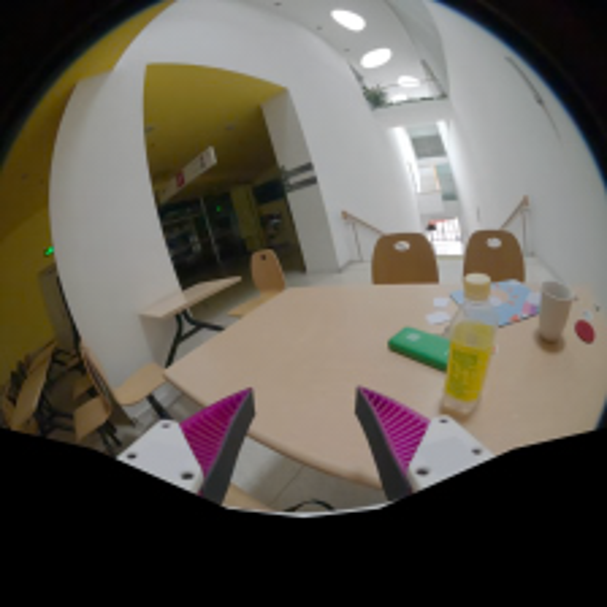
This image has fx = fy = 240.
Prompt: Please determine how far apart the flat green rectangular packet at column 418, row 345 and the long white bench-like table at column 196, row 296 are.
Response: 1.23 metres

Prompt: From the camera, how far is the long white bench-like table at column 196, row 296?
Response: 1.28 metres

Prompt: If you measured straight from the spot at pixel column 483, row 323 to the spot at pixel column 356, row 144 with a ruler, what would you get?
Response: 5.18 metres

